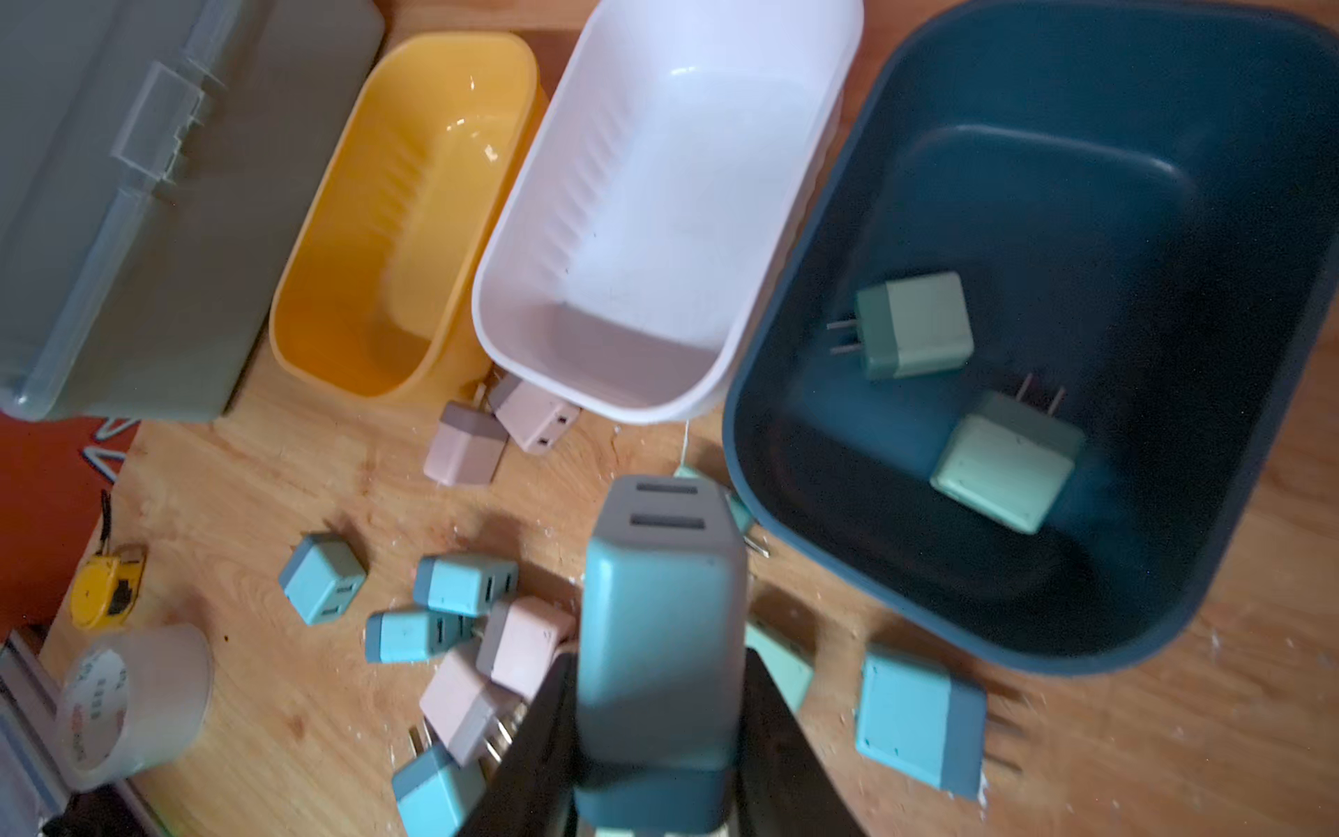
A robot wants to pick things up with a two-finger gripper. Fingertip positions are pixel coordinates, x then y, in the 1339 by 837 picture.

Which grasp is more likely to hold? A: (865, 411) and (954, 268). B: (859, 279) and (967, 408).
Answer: A

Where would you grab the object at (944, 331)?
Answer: [[892, 267], [921, 412]]

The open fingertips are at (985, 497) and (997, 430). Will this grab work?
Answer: No

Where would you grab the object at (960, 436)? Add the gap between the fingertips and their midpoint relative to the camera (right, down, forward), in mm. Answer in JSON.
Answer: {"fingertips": [[976, 540], [1006, 390]], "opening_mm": 68, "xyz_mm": [157, 24, 219]}

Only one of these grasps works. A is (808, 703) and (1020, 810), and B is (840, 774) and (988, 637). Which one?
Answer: A

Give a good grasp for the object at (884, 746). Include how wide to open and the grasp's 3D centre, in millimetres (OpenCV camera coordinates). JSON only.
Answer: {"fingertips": [[833, 679], [1003, 738]], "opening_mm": 68, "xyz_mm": [117, 126, 212]}

